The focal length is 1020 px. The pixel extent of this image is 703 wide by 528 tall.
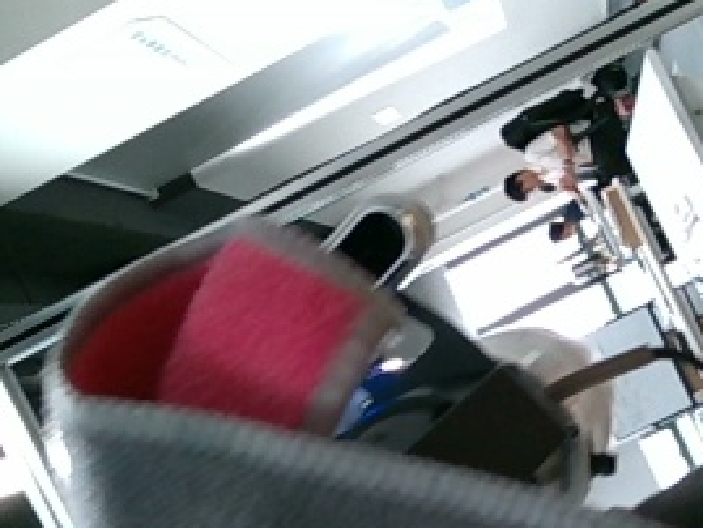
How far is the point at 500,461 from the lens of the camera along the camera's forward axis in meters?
0.21

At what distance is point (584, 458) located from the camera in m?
0.23

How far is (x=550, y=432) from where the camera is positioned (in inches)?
8.54

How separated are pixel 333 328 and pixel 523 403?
0.06 meters

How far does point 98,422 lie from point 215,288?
1.23 inches

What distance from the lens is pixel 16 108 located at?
9.879 feet

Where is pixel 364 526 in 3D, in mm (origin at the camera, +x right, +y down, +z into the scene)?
(2, 39, 148)

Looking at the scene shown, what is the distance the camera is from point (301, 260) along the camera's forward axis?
0.591 ft

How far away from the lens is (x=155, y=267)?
0.19m

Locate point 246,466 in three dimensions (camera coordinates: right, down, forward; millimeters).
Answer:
(-15, 31, 155)

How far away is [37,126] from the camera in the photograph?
10.380ft

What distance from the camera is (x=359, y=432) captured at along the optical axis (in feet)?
0.75

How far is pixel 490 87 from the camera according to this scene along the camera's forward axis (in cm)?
130.0

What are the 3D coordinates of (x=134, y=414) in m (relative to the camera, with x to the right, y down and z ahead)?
(-0.033, 0.024, 0.164)
